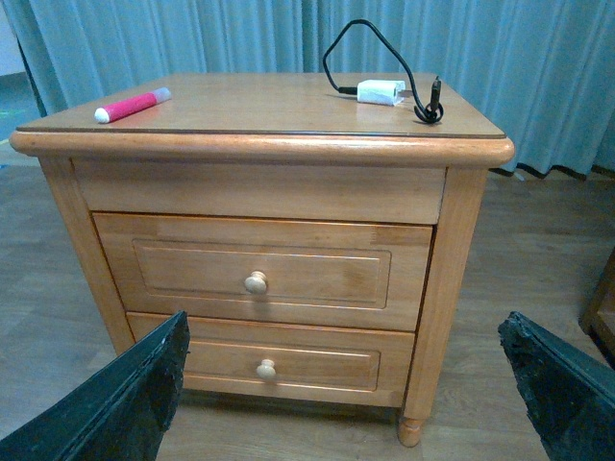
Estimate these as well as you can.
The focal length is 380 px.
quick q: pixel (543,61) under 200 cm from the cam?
Yep
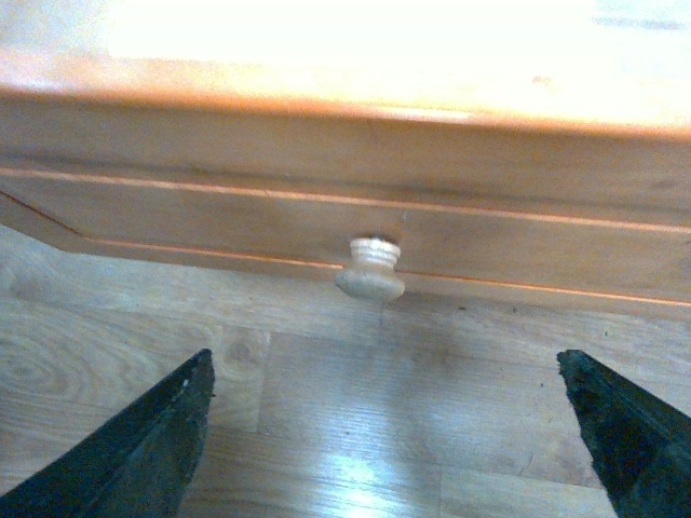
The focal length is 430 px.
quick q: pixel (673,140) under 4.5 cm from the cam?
Nope
